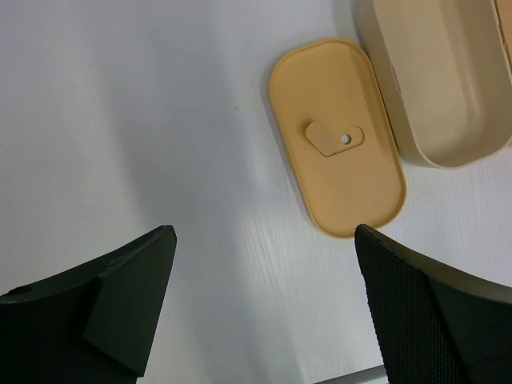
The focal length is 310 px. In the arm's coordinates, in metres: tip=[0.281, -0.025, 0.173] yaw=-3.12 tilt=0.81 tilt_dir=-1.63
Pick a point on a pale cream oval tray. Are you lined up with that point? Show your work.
Pale cream oval tray: pixel (330, 111)
Going straight down, the gripper lands at: (249, 201)
Offset right in the image: about 0.076 m
Offset up in the image: about 0.085 m
Image right, in the arm's axes = (cos(yaw), sin(yaw)) = (cos(-3.12), sin(-3.12)) = (-1.000, -0.022)
Image up, in the arm's axes = (-sin(yaw), cos(yaw)) = (0.022, -1.000)
Move = offset right * image right + offset up * image up = 0.076 * (-1.000, -0.022) + 0.085 * (0.022, -1.000) = (-0.074, -0.087) m
Goal = tip + move = (0.281, -0.025) + (-0.074, -0.087) = (0.207, -0.112) m
Length of the move = sqrt((-0.074)^2 + (-0.087)^2) = 0.114 m
Lined up (within 0.02 m)? 0.114 >= 0.02, so no
